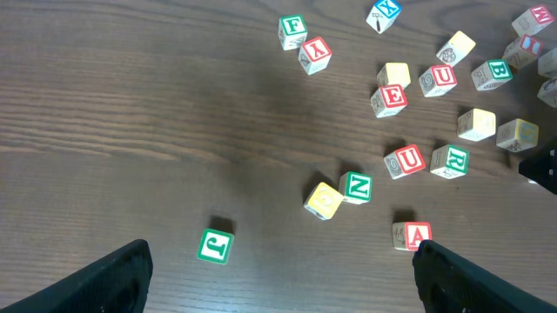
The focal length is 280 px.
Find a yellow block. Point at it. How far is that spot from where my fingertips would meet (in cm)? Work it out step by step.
Where the fingertips would meet: at (278, 257), depth ≈ 9.5 cm
Yellow block: at (461, 42), depth ≈ 38.4 cm
Ahead = object depth − fingertip depth = 38.4 − 9.5 = 28.9 cm
Right of the fingertips ≈ 24.9 cm
Down from the fingertips ≈ -19.2 cm
Straight-line distance = √(ahead² + right² + down²) = √(28.9² + 24.9² + (-19.2)²) = 42.7 cm
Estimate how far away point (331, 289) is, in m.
0.312
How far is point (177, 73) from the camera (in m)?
0.366
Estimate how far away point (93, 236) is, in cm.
30.4
